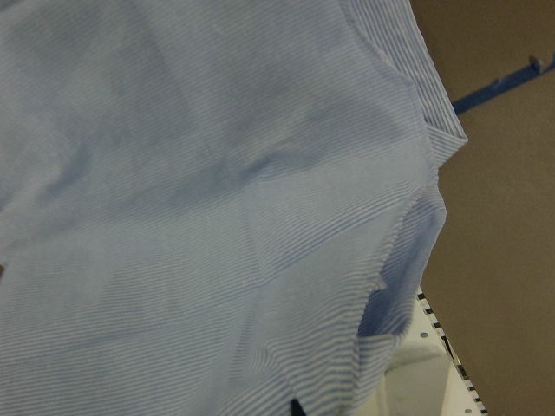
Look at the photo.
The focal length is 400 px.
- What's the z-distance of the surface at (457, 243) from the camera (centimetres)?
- 33.1 centimetres
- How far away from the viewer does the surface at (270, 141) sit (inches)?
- 10.5 inches
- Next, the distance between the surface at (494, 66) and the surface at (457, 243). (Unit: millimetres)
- 141 millimetres
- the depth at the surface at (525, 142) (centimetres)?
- 28.4 centimetres
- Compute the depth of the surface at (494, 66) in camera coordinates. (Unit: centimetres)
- 26.2 centimetres
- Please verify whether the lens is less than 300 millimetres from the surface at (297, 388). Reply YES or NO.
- YES
